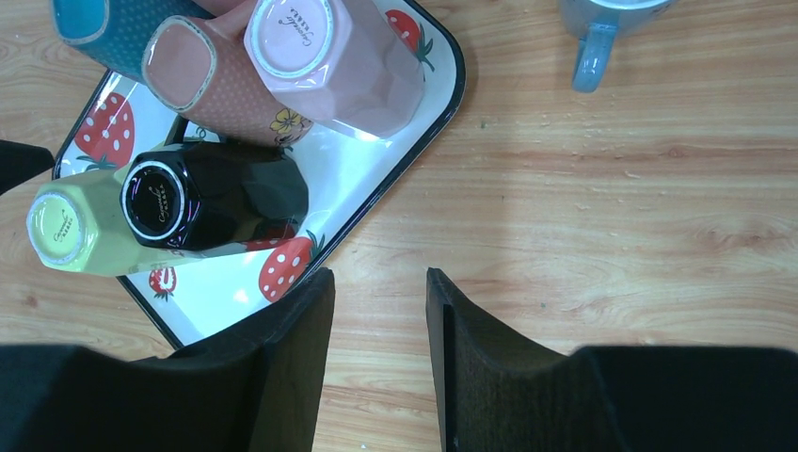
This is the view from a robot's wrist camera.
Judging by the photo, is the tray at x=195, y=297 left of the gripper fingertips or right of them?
left
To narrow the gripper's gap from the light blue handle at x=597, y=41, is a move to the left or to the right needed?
right
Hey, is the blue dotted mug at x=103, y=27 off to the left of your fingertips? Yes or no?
yes
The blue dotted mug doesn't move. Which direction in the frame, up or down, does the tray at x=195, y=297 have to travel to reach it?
up
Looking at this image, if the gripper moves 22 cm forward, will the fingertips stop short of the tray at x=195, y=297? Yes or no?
no
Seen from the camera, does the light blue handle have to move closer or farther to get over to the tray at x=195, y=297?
farther
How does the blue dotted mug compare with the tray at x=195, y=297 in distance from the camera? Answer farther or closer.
closer
